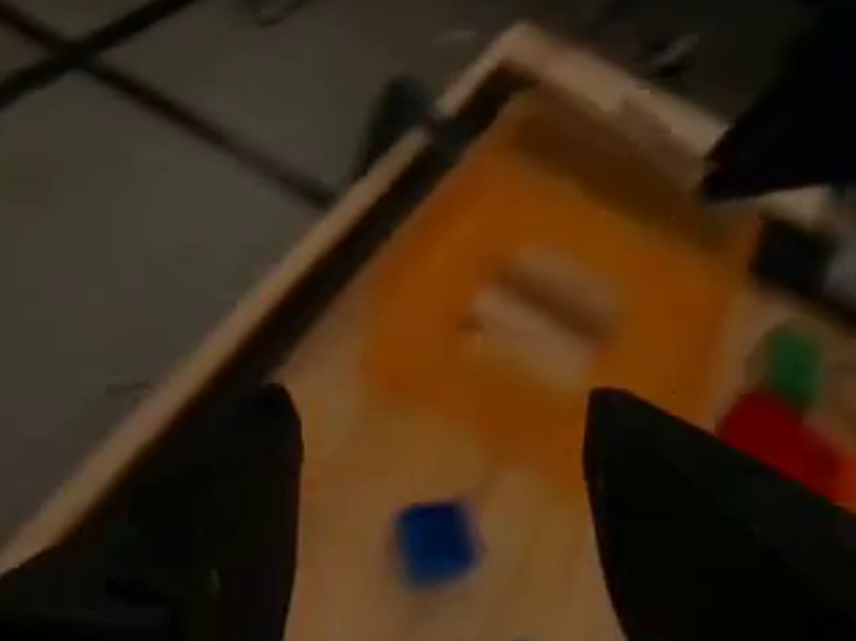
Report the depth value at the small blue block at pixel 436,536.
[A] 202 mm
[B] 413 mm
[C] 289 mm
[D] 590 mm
B
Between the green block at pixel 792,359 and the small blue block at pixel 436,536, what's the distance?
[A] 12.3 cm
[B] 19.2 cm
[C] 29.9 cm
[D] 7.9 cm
C
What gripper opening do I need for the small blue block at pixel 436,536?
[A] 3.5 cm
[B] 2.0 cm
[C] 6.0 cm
A
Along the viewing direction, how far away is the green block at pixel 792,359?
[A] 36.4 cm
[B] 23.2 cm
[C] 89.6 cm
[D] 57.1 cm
D
